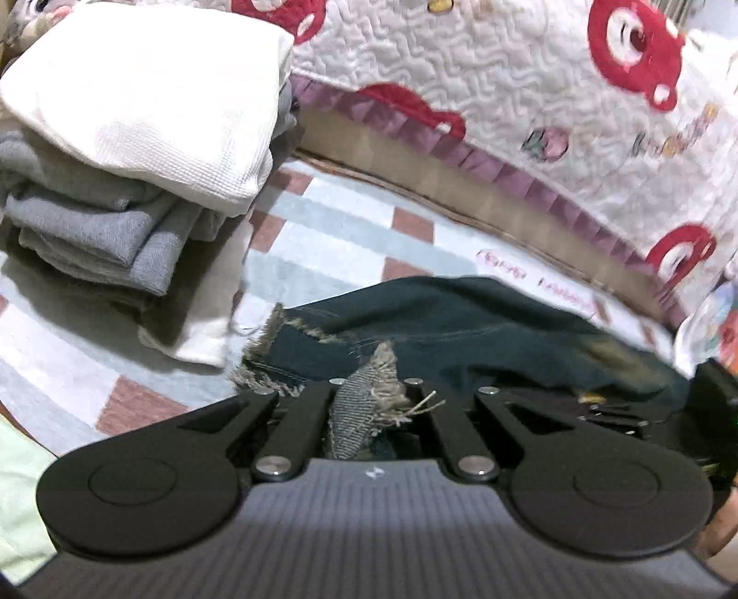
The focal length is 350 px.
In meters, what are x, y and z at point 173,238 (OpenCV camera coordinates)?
(-0.132, -0.040, 0.204)

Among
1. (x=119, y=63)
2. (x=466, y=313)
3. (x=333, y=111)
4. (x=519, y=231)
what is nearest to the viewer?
(x=119, y=63)

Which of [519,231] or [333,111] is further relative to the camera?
[519,231]

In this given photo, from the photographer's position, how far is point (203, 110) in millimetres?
193

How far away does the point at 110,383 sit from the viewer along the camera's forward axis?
22.8cm

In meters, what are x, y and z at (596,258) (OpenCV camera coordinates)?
(0.478, -0.081, 0.611)

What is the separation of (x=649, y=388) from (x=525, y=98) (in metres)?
0.52

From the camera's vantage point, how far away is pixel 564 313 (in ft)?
1.44

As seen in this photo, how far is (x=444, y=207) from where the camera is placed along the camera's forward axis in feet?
1.98

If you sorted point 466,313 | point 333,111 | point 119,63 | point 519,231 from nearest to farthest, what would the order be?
point 119,63
point 466,313
point 333,111
point 519,231

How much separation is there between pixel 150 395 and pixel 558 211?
26.32 inches

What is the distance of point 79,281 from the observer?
0.20m

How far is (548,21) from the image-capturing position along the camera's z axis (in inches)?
13.76

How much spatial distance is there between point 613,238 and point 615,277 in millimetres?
110

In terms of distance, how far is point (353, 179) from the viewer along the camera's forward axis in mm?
561

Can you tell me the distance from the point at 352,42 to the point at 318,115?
0.14 m

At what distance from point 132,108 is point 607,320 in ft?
2.57

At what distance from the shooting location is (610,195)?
513 mm

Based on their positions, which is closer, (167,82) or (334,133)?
(167,82)

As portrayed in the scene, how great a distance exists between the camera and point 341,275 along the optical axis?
40.5 centimetres

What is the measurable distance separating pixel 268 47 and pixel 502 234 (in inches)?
20.83

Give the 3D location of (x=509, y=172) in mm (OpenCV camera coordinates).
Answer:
(244, -218, 535)

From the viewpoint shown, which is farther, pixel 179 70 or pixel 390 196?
pixel 390 196
